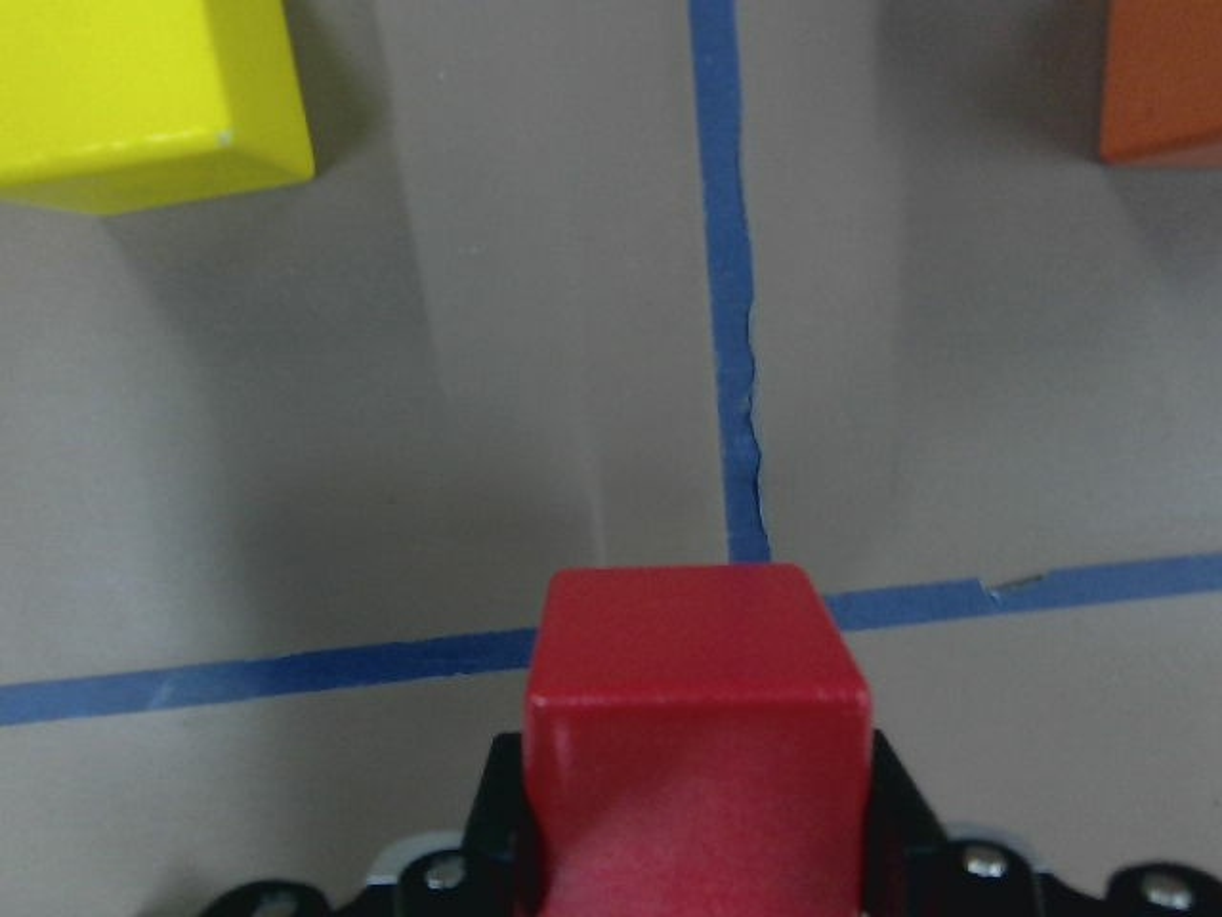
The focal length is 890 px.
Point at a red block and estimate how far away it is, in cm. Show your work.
Location: (697, 736)
Edge pixels: (526, 741), (869, 741)
Span in pixels = 869 − 526 = 343 px
True span ≈ 5.1 cm
Distance from the camera = focal length × true span ÷ span in pixels = 890 × 5.1 ÷ 343 = 13.2 cm
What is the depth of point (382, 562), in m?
0.20
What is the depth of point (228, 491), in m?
0.20
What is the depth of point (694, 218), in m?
0.19
